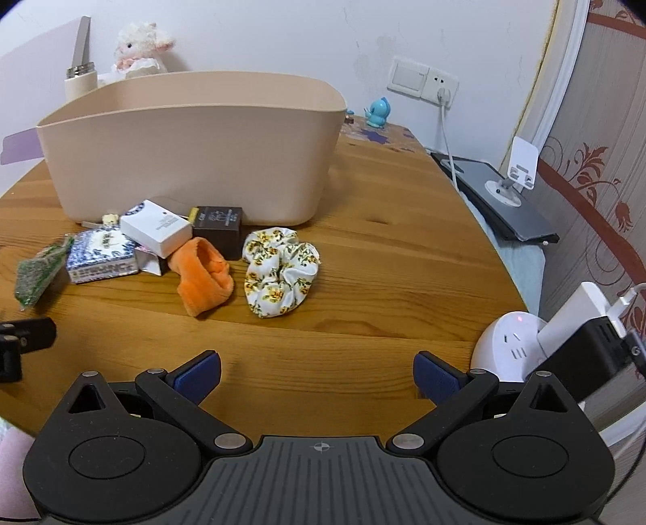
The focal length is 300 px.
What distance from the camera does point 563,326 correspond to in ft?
0.554

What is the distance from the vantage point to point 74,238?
0.206 metres

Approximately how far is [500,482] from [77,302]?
264 millimetres

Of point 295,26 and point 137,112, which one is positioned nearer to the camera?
point 137,112

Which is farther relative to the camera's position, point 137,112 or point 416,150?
point 416,150

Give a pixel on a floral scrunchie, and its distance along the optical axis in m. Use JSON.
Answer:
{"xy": [280, 270], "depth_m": 0.213}

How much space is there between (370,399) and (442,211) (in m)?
0.289

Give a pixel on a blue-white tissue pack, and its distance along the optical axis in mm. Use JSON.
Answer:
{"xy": [101, 252], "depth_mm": 187}

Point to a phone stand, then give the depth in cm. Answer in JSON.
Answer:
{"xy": [504, 194], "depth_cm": 57.2}

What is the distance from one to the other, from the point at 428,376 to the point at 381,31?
0.712 m

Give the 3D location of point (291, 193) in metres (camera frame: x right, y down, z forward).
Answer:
(-0.027, -0.074, 0.240)

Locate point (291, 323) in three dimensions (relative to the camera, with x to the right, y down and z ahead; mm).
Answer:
(-22, 27, 206)

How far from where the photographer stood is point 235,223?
221 millimetres

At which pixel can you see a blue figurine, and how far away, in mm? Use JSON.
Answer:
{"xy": [377, 113], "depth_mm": 570}

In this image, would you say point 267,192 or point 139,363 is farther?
point 267,192

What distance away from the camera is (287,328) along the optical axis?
203 millimetres

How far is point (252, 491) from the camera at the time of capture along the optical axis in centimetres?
4.2

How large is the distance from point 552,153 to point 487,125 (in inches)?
7.87

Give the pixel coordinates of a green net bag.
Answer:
(38, 270)

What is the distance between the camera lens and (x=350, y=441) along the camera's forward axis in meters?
0.058

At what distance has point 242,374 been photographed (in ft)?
0.568

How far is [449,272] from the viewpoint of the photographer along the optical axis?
0.921ft

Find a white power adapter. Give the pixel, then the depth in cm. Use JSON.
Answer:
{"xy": [513, 343], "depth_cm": 18.6}
